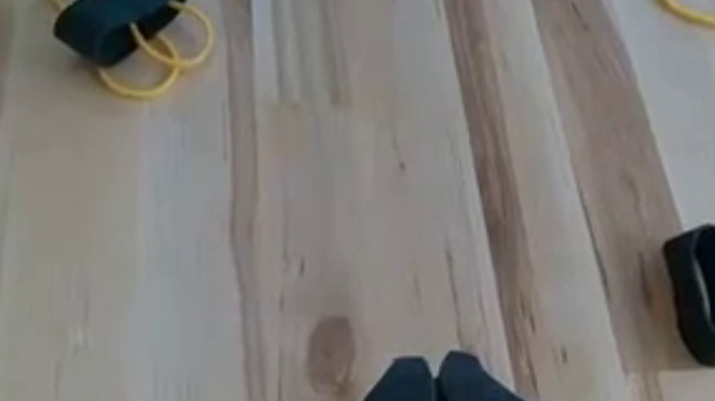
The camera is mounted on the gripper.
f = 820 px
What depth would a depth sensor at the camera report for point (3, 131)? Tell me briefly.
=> Estimated at 29.7 cm.
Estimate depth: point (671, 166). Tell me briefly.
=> Somewhere near 35.5 cm.
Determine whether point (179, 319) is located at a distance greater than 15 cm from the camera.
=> yes
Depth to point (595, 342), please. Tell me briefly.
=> About 30.2 cm from the camera.
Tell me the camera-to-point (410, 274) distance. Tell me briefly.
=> Close to 30.0 cm.
